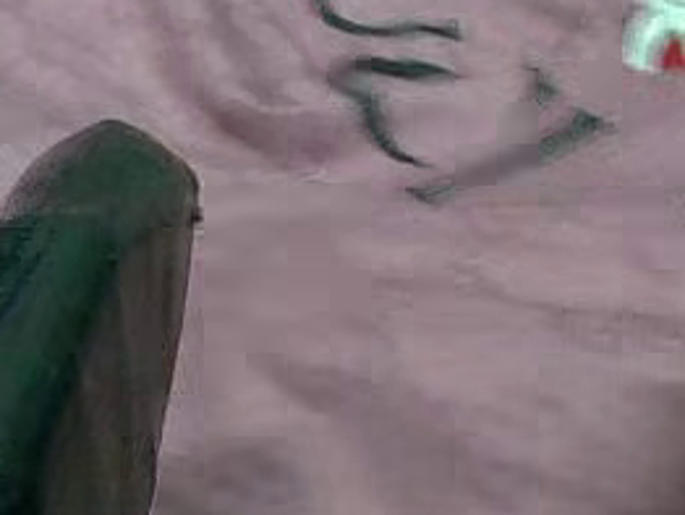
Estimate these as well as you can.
Measured from the camera, the point at 213,50 is 25 centimeters away.
The estimated distance from the point at 615,116 to the point at 417,22 is 7 centimeters.
For the point at 351,244 versus the point at 158,333, closer to the camera is the point at 158,333.
Taking depth into account, the point at 351,244 and the point at 100,341 are 8 centimeters apart.
The distance between the lens and the point at 152,199 is 9 centimeters.
The 3D distance between the point at 213,50 and the point at 152,199 comes to 17 centimeters.
Of the point at 417,22 and the point at 615,116, the camera is closer to the point at 615,116.
From where the picture was taken, the point at 100,341 is about 7 centimeters away.
